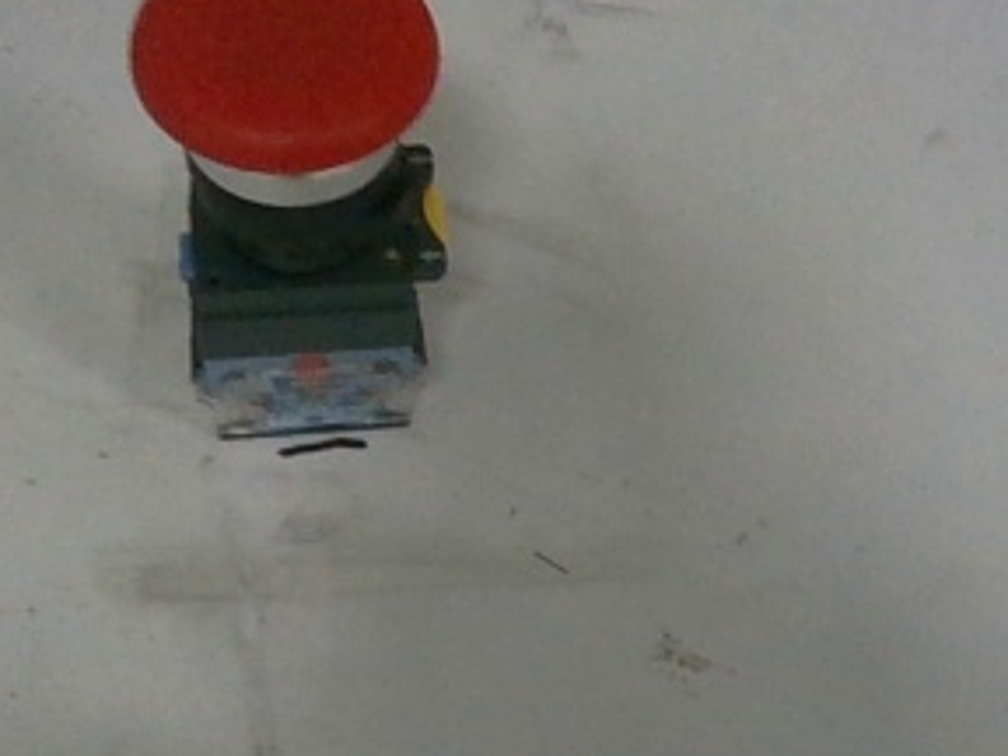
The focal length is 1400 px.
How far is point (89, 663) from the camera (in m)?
0.215
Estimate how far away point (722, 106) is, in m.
0.271
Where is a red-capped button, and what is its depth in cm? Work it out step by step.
Pixel: (288, 47)
Edge pixels: (131, 52), (435, 52)
Apparent span = 435 − 131 = 304 px
Real span ≈ 3.8 cm
Depth = focal length × real span ÷ apparent span = 1400 × 3.8 ÷ 304 = 17.5 cm
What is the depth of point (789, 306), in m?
0.252
